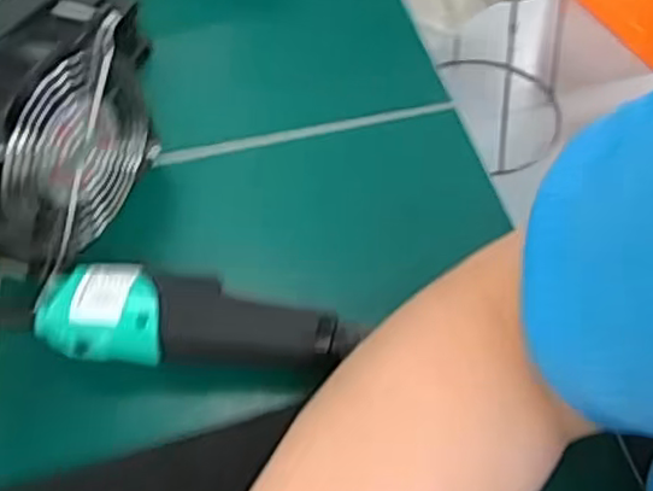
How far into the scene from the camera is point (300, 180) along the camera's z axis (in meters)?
0.501

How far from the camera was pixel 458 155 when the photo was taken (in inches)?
19.56

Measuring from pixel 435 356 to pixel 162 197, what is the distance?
0.247 metres

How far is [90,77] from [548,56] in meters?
1.472

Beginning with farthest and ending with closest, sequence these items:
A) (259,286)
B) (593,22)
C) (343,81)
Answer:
(593,22) > (343,81) > (259,286)

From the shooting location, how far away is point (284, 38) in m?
0.614

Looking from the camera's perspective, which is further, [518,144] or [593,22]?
[593,22]

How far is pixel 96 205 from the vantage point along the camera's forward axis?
0.442 m

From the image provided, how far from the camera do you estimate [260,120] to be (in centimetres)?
56.6

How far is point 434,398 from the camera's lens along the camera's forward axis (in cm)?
30.0

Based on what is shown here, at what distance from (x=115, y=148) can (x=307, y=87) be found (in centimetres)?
20.1

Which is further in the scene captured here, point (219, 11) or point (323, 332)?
point (219, 11)

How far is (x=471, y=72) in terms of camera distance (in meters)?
1.565

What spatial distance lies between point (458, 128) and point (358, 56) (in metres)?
0.154

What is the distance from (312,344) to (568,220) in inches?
6.04

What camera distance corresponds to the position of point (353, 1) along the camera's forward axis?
0.650 meters

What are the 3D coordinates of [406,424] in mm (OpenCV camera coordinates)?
(31, 66, 294)

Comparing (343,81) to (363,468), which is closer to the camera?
(363,468)

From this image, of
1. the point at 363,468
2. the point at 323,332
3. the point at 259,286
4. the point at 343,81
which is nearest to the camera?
the point at 363,468

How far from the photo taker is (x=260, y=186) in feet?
1.635

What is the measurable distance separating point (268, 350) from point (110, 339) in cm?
7.8

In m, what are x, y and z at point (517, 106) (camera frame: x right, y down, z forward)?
(0.398, -0.287, 1.507)

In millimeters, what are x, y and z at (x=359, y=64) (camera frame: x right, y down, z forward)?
(28, -151, 612)
